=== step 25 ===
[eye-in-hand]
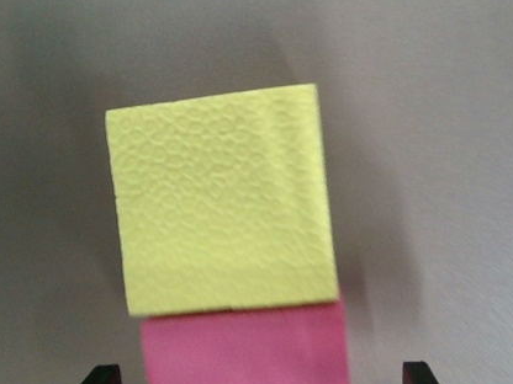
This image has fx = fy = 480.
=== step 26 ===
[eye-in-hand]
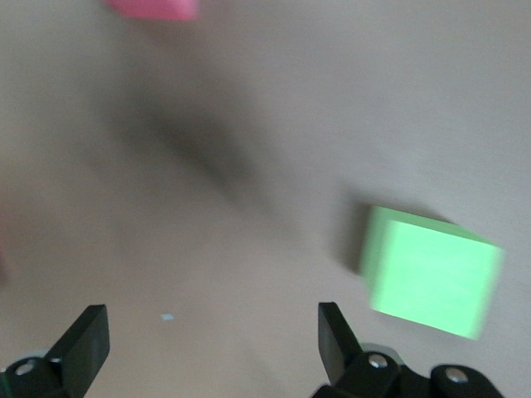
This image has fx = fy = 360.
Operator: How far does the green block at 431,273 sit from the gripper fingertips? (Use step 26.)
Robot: around 13.8 cm
